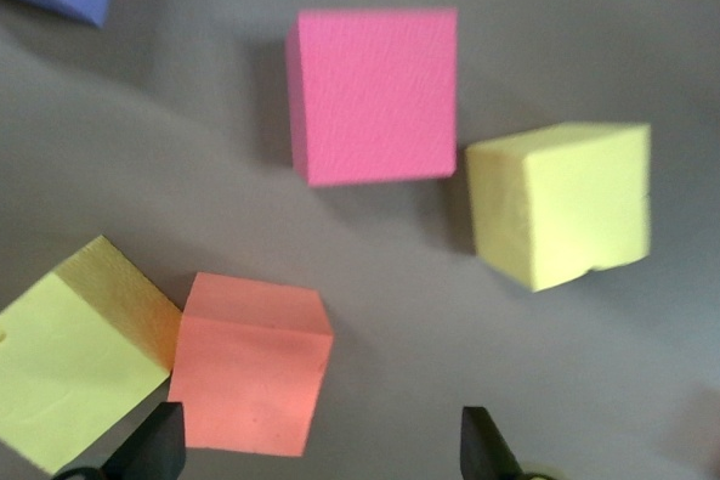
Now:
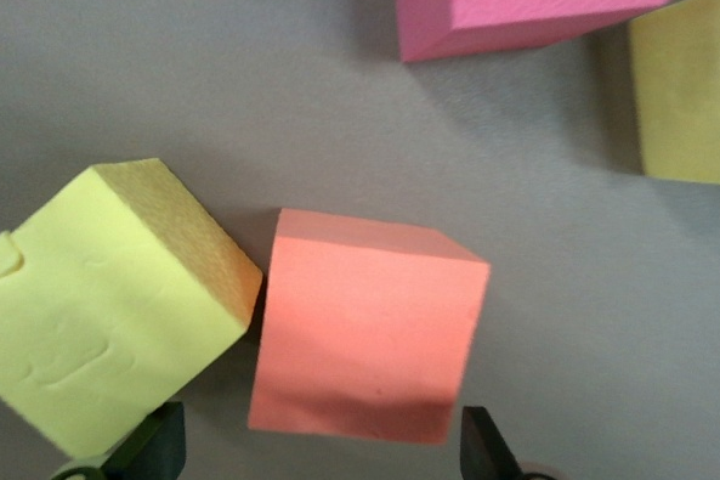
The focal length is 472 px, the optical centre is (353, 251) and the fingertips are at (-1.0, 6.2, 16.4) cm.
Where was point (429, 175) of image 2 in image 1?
[313, 251]
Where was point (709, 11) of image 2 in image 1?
[501, 160]
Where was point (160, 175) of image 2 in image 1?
[104, 253]
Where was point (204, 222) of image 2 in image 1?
[140, 287]
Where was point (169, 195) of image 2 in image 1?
[111, 270]
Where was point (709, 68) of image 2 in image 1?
[501, 198]
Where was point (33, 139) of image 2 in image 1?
[4, 219]
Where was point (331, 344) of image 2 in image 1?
[220, 386]
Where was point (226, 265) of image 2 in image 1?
[156, 321]
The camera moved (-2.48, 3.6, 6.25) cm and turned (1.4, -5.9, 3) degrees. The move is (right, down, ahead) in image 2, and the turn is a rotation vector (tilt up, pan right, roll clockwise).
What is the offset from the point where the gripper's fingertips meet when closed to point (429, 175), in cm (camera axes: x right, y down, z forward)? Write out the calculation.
Match in image 1: (313, 251)
Lens distortion: small
Corrected for the turn = (313, 251) rotated by (-1.4, 5.9, -3) degrees = (362, 263)
Shift in y = 263 − 175 = 88 px
Pixels from centre = 263 − 251 = 12 px
Depth = (focal length × move down − pixels from centre × move ahead) ÷ shift = (472 × 3.6 − 12 × 6.25) ÷ 88 = (1699.2 − 75) ÷ 88 = 1624.2 ÷ 88 = 18.5 cm
Right of the camera = (x − centre x) × depth ÷ focal length = (429 − 353) × 18.5 ÷ 472 = 3.0 cm
Down from the camera = (y − centre y) × depth ÷ focal length = (175 − 251) × 18.5 ÷ 472 = -3.0 cm
From the fingertips = (right, down, depth) − fingertips = (3.0, -3.0, 18.5) − (-1.0, 6.2, 16.4) = (4.0, -9.2, 2.1) cm
Between the fingers? no
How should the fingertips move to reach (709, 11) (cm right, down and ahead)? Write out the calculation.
Match in image 1: (501, 160)
Lens distortion: small
Corrected for the turn = (501, 160) rotated by (-1.4, 5.9, -3) degrees = (551, 160)
Shift in x = 551 − 709 = -158 px
Pixels from centre = 551 − 353 = 198 px
Depth = (focal length × move right − pixels from centre × move ahead) ÷ shift = (472 × (-2.48) − 198 × 6.25) ÷ (-158) = (-1170.56 − 1237.5) ÷ (-158) = -2408.06 ÷ (-158) = 15.2 cm
Right of the camera = (x − centre x) × depth ÷ focal length = (709 − 353) × 15.2 ÷ 472 = 11.5 cm
Down from the camera = (y − centre y) × depth ÷ focal length = (11 − 251) × 15.2 ÷ 472 = -7.7 cm
From the fingertips = (right, down, depth) − fingertips = (11.5, -7.7, 15.2) − (-1.0, 6.2, 16.4) = (12.5, -13.9, -1.2) cm
Between the fingers? no
